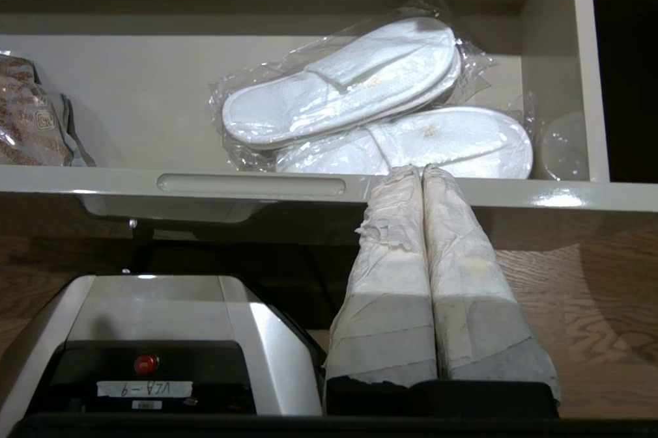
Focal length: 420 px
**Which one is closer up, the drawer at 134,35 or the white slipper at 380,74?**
white slipper

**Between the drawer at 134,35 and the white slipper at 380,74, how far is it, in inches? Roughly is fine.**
13

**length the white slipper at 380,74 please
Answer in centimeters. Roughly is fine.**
26

